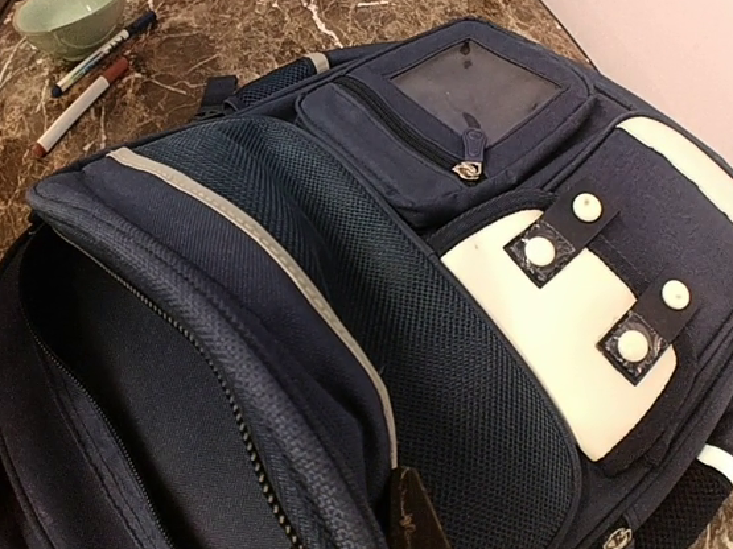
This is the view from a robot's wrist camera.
> how far behind the surface at (x=97, y=363), depth-wise, is the bowl near (x=70, y=7) in m? Tell me briefly.
by 0.178 meters
> how far behind the surface at (x=312, y=218), depth-wise, is the surface at (x=132, y=119) in m? Tell me briefly.
by 0.130 meters
> how far behind the surface at (x=647, y=382), depth-wise, is the surface at (x=672, y=49) in m? Tell me briefly.
by 0.203 meters
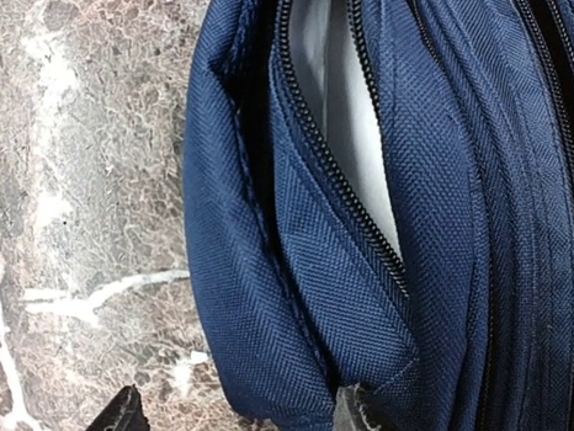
> how far behind the surface at (x=243, y=123), depth-wise, is the surface at (x=191, y=334) in m? Tell me briefly.
by 0.035 meters
> how far behind the surface at (x=389, y=217), depth-wise, is the surface at (x=100, y=368) in m? Tell me briefly.
by 0.039 meters
